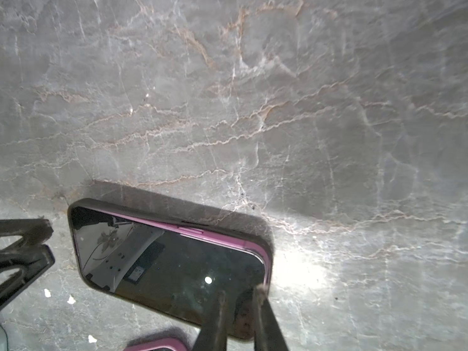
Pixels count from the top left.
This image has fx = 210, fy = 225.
Looking at the image, does the purple-edged phone @ (162, 262) sit to the right of the end effector?

no

Forward distance along the gripper's pointing direction, fingertips to the purple-edged phone @ (162, 262)? In millimetres, please. Leave out the unit.

48

